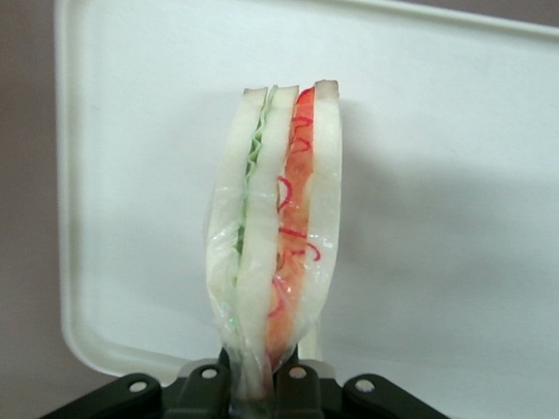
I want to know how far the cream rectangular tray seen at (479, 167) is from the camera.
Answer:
~22.3 cm
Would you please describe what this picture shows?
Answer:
A black gripper is holding a sandwich in clear wrapping, with white, green and orange-red layers, above a white tray on a brownish-grey surface.
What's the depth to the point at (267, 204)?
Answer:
~13.3 cm
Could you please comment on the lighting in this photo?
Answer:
The lighting is soft and somewhat dim, with faint shadows on the tray.
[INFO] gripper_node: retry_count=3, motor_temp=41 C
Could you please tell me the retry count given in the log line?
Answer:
3 retries
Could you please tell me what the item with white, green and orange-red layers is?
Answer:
A wrapped sandwich
